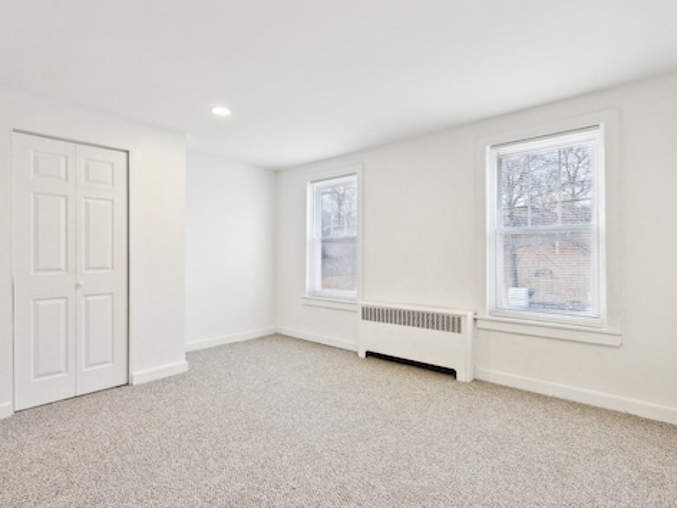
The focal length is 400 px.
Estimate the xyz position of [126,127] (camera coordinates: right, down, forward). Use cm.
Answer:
(-189, -113, 347)

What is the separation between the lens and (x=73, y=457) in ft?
7.26

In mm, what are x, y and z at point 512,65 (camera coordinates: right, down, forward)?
(1128, -1227, 2605)

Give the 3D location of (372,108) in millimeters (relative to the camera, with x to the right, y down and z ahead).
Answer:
(279, -1227, 3338)

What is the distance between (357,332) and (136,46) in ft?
11.2

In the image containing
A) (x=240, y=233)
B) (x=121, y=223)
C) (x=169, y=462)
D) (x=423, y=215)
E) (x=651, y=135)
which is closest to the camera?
(x=169, y=462)

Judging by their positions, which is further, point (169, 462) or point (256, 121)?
point (256, 121)

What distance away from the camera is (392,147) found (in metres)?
4.35

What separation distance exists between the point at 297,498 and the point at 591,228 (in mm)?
2809

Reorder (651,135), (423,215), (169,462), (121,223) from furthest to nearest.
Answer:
(423,215) > (121,223) > (651,135) > (169,462)

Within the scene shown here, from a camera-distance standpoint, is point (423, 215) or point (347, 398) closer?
point (347, 398)

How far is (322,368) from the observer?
13.1 feet

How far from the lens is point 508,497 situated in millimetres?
1922

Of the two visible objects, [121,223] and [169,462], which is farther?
[121,223]

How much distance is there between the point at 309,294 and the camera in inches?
206

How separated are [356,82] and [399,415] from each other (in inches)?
94.9

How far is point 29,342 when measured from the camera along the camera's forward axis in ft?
9.53

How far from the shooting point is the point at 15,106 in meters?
2.81

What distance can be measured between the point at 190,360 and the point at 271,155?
2.54 m

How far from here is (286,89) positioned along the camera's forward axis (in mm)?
2955

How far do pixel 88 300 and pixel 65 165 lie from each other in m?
1.11

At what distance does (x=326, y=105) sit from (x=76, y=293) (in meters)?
2.56

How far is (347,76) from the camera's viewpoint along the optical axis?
2.76 metres
